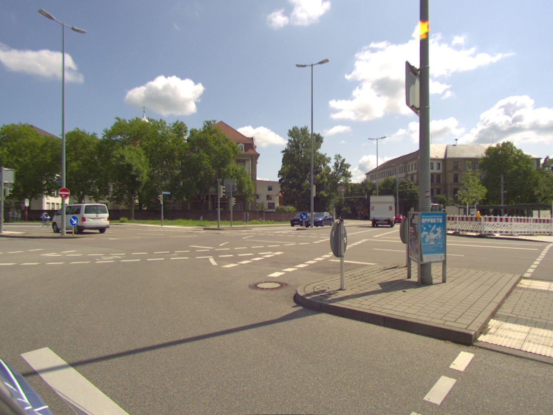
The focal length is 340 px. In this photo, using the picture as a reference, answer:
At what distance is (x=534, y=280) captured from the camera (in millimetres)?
6801

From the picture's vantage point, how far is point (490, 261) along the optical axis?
9.31 m

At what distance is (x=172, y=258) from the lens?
37.4 ft

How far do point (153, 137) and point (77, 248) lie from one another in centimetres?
5069

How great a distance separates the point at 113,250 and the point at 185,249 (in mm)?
2886

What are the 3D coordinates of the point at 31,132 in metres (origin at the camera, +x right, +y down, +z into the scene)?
(-48.11, -14.32, 69.29)

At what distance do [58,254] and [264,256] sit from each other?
7748mm

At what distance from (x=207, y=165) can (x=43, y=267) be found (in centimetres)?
5141

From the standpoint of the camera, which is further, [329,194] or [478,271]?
[329,194]

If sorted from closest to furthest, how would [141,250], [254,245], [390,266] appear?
1. [390,266]
2. [141,250]
3. [254,245]

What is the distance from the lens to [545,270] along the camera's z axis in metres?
7.96

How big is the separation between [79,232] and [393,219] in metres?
25.1

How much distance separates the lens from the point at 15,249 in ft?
50.4

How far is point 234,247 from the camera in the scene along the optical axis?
14.4 meters

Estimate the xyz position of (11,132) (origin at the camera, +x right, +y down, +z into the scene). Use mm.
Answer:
(-48434, -13419, 64655)

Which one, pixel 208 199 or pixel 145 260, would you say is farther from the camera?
pixel 208 199

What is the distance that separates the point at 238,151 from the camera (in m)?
67.5

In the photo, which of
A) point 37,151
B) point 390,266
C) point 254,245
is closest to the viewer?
point 390,266

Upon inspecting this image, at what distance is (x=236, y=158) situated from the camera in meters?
68.3

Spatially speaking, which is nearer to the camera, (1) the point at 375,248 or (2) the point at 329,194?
(1) the point at 375,248

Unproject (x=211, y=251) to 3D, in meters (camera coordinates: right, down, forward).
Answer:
(-2.42, 1.61, 12.93)

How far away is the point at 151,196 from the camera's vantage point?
64438 mm

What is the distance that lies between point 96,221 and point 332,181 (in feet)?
204
